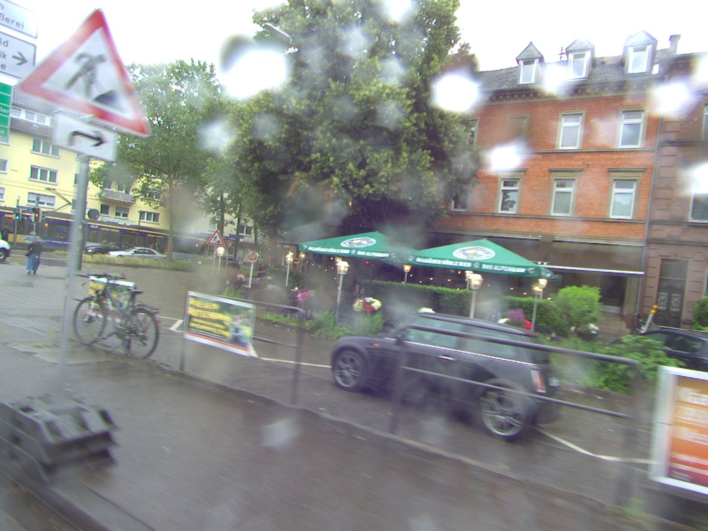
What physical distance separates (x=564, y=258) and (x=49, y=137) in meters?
22.1

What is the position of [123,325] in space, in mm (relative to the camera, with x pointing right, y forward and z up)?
(-3261, 6284, -825)

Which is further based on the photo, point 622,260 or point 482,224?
point 482,224

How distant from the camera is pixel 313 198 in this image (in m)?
18.5

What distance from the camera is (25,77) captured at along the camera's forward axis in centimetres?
271

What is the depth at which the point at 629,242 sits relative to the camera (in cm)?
2124

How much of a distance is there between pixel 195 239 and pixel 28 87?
4906 centimetres

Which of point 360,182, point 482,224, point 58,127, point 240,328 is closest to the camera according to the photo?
point 58,127

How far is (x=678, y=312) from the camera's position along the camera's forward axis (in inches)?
794

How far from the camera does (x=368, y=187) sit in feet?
55.6

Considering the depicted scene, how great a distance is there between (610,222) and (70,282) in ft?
74.8

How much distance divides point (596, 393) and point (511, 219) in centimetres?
1602

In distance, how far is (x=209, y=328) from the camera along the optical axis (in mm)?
5555

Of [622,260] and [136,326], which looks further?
[622,260]

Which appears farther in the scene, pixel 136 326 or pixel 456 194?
pixel 456 194

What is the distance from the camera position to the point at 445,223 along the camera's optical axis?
85.7ft

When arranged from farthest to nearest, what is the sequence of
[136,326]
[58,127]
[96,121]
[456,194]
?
1. [456,194]
2. [136,326]
3. [96,121]
4. [58,127]

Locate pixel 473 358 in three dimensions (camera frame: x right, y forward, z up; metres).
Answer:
(1.63, 5.86, -1.22)

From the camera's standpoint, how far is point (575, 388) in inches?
379

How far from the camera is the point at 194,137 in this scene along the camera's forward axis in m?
3.36

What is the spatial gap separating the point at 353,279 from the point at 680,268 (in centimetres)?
1733

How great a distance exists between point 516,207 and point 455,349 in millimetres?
20181

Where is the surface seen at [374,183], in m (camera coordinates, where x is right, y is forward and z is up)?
(0.82, 17.33, 3.12)
